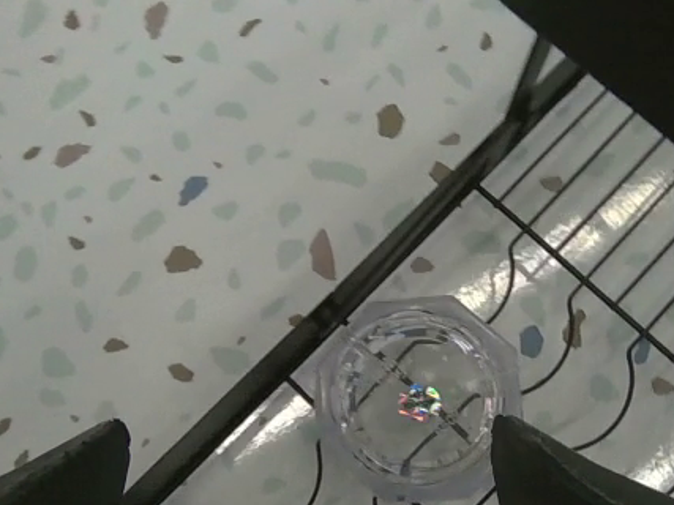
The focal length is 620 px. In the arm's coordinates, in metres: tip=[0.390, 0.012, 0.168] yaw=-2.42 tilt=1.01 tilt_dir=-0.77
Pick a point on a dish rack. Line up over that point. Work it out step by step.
Dish rack: at (673, 329)
Spot straight below the gripper: (334, 429)
Error right in the image: about 0.151 m
Error up in the image: about 0.048 m
Image right, in the arm's axes = (cos(yaw), sin(yaw)) = (cos(-2.42), sin(-2.42)) = (-0.751, -0.661)
Image up, in the arm's axes = (-sin(yaw), cos(yaw)) = (0.661, -0.751)
Move = error right * image right + error up * image up = 0.151 * (-0.751, -0.661) + 0.048 * (0.661, -0.751) = (-0.082, -0.136) m
New position = tip + move = (0.390, 0.012) + (-0.082, -0.136) = (0.308, -0.124) m
Length of the move = sqrt((-0.082)^2 + (-0.136)^2) = 0.159 m
Lined up to begin with (within 0.02 m)? 0.159 >= 0.02, so no
